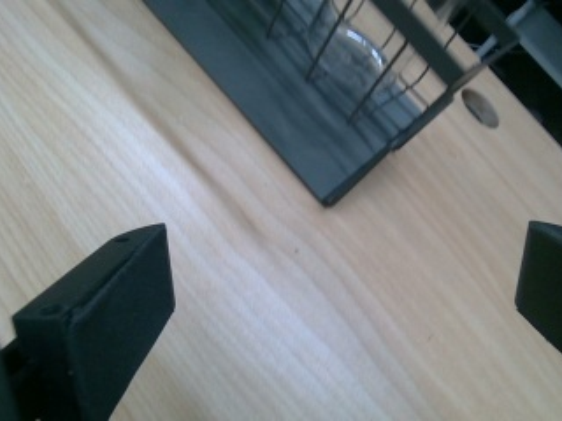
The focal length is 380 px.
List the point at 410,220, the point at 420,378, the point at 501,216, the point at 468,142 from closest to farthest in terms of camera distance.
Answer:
the point at 420,378
the point at 410,220
the point at 501,216
the point at 468,142

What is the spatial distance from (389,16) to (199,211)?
0.383 feet

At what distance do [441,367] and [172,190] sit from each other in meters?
0.17

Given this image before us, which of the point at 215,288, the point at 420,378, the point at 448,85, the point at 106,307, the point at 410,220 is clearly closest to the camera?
the point at 106,307

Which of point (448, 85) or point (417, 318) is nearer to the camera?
point (448, 85)

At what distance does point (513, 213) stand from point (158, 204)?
27.3 cm

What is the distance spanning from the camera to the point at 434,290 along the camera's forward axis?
0.22m

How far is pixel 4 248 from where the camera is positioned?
144 millimetres

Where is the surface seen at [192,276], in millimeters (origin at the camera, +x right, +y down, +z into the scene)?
(-38, 28, 167)

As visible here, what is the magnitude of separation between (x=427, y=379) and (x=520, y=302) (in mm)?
125

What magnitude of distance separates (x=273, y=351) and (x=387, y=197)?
0.415ft

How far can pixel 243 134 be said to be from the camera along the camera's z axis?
217mm

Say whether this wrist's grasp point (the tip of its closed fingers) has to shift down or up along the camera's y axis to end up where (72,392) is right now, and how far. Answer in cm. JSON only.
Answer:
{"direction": "down", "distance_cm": 1.9}

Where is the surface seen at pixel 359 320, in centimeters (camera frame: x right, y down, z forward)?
(4.0, 5.6, 19.0)

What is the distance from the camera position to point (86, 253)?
15.4 cm

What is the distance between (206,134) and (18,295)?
0.11 m

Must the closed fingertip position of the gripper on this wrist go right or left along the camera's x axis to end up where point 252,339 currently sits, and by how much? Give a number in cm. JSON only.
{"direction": "left", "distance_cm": 2.9}

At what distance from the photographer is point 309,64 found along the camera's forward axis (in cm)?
24.5

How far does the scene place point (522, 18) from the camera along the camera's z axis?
151.4cm

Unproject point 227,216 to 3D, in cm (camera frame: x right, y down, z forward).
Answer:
(-2.6, 0.3, 18.8)

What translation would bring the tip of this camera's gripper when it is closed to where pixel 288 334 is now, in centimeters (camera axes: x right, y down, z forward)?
(-1.3, 4.7, 6.1)

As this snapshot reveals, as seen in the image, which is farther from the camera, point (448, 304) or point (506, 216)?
point (506, 216)

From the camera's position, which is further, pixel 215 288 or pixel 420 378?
pixel 420 378

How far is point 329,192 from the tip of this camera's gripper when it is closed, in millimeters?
107

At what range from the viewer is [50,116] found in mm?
176

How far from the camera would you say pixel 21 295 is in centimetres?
13.9

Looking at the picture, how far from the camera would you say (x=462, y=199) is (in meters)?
0.28
